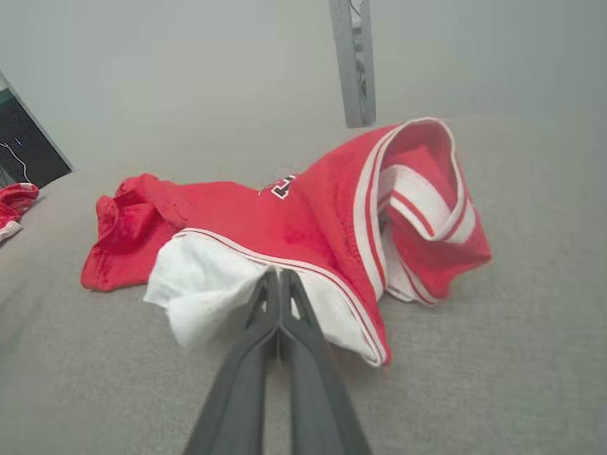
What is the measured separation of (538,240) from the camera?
230mm

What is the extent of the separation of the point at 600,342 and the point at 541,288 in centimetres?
4.1

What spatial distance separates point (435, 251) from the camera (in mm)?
178

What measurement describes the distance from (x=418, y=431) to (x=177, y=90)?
33.48 inches

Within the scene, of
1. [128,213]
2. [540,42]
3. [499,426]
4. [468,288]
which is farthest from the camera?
[540,42]

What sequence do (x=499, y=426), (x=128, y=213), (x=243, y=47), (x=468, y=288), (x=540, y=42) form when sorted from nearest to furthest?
(x=499, y=426), (x=468, y=288), (x=128, y=213), (x=540, y=42), (x=243, y=47)

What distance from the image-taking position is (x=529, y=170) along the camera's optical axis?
11.58 inches

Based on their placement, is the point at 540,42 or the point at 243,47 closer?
the point at 540,42

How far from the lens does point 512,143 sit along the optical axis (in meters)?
0.339

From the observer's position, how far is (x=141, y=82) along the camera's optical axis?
781 millimetres

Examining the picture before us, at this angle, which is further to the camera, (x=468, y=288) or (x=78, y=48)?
(x=78, y=48)

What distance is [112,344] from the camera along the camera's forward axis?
0.233 metres

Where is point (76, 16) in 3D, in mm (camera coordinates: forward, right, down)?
(705, -538, -504)

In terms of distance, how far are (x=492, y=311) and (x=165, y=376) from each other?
220mm

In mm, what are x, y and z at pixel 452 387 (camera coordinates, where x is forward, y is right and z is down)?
(166, 80, 87)

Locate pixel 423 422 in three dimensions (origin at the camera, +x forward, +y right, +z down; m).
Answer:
(0.157, 0.062, 0.101)

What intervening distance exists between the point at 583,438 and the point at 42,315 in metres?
0.416

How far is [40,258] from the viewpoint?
1.159 feet

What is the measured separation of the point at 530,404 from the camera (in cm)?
15.5

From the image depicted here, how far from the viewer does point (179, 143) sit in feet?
2.832

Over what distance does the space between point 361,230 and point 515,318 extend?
109 mm

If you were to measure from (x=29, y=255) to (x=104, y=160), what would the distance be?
28.80 inches

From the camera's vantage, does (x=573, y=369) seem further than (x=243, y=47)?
No
